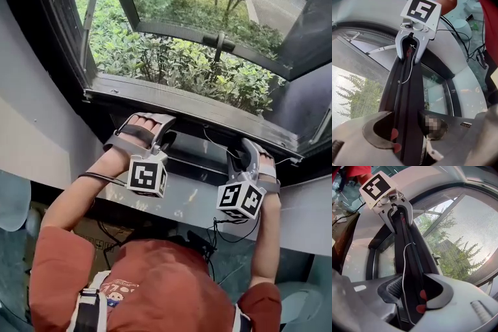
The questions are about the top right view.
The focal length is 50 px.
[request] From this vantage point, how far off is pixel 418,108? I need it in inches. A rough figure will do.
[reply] 5
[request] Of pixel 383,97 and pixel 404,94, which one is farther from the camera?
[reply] pixel 404,94
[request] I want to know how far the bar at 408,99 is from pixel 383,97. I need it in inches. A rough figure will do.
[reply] 2
